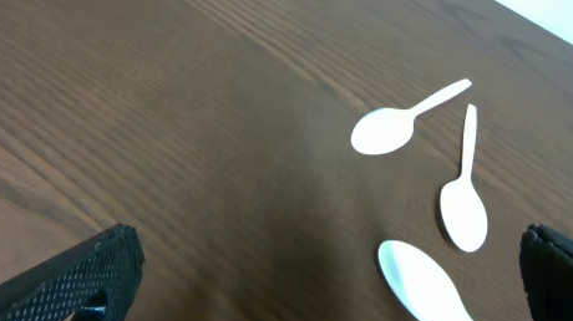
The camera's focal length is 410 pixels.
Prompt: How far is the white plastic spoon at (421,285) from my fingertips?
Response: 6.6 in.

